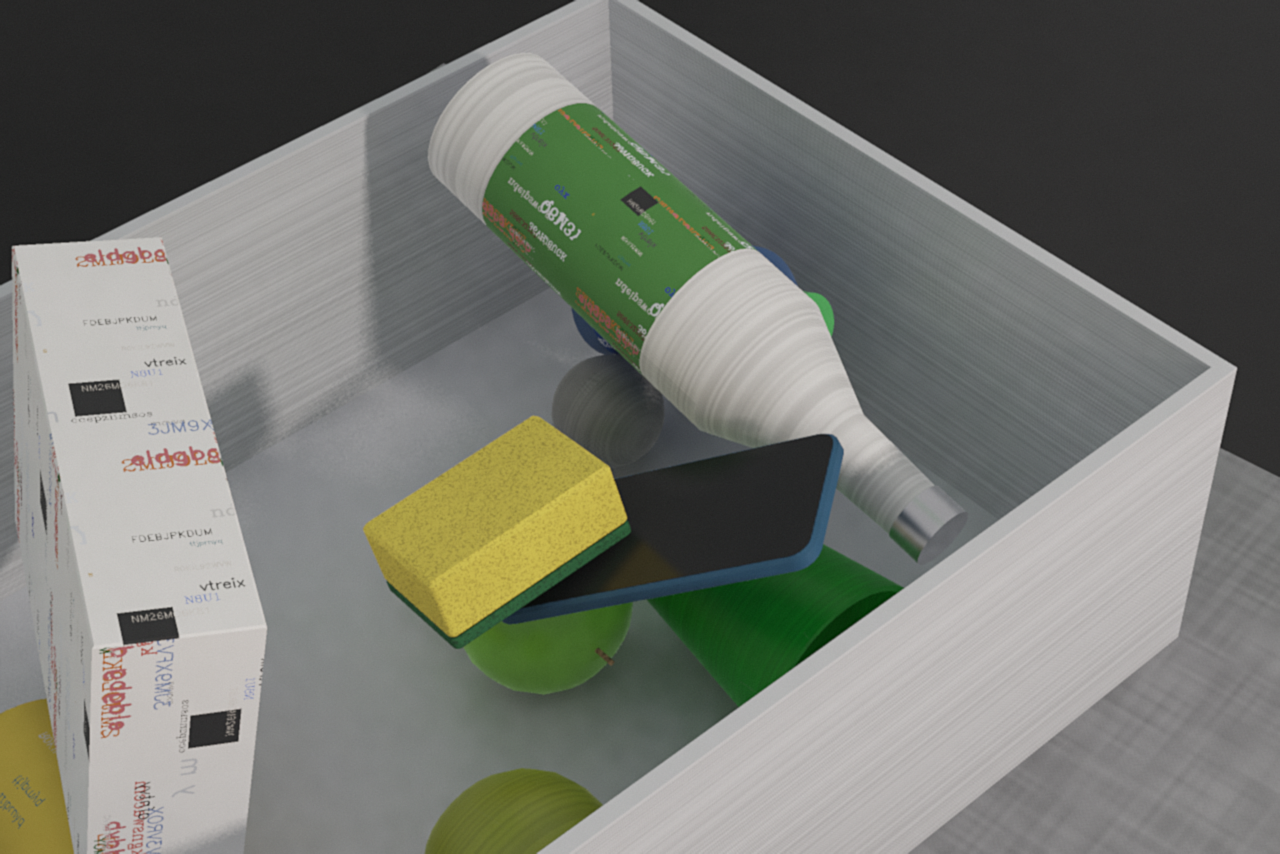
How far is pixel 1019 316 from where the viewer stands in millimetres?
997

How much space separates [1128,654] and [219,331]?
45.6cm

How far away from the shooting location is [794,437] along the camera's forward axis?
94.6cm

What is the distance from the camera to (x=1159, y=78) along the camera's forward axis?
8.082 ft

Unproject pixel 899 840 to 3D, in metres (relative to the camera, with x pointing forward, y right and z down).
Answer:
(0.935, 0.110, 0.175)

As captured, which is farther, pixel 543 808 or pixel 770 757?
pixel 543 808

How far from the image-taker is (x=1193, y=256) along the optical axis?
2.239m

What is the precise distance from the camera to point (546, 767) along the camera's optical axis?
38.68 inches

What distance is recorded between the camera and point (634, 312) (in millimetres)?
965

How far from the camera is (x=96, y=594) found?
0.752 metres

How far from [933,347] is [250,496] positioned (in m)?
0.348

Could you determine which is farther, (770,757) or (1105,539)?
(1105,539)

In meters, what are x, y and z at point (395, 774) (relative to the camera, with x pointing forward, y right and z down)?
(0.982, -0.109, 0.155)

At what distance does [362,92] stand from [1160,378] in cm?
166.8

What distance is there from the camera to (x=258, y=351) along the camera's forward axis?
1093 millimetres

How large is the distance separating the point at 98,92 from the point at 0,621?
154.8 cm

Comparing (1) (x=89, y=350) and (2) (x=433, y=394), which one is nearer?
(1) (x=89, y=350)
